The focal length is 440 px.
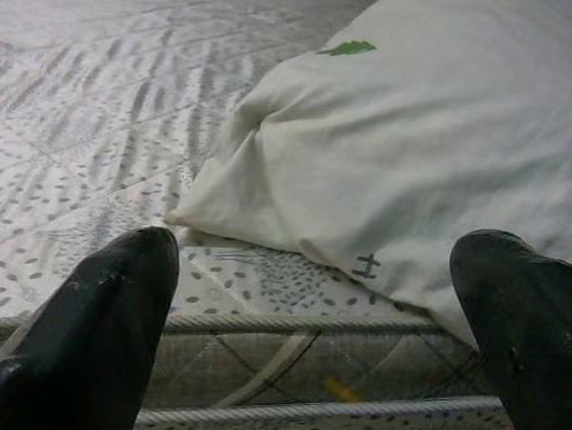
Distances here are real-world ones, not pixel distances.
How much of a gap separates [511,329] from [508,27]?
0.356 m

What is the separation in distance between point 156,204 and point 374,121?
0.665 ft

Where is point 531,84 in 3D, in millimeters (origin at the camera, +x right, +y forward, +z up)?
(167, 300, 89)

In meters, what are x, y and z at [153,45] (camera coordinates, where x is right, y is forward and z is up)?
(-0.210, 0.706, 0.268)

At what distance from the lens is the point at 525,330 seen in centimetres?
7.1

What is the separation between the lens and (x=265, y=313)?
313 millimetres

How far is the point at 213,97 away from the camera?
57.3 centimetres

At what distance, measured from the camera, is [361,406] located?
0.322 m

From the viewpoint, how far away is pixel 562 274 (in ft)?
0.231

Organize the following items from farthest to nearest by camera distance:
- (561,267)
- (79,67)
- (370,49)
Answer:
(79,67)
(370,49)
(561,267)

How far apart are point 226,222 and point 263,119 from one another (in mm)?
87

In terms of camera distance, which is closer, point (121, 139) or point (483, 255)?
point (483, 255)

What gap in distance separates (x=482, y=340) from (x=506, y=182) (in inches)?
8.54

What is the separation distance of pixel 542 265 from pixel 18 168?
1.508ft

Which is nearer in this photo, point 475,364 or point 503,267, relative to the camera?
point 503,267

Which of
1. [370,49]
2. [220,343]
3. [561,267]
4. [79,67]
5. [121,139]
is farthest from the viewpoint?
[79,67]

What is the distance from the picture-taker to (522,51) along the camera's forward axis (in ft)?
1.076

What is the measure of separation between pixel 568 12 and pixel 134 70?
51.9 cm

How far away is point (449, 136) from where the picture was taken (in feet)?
0.957

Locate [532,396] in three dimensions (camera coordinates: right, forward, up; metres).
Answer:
(0.040, 0.070, -0.029)

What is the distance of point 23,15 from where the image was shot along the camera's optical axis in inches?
30.37

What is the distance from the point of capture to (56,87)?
560 mm
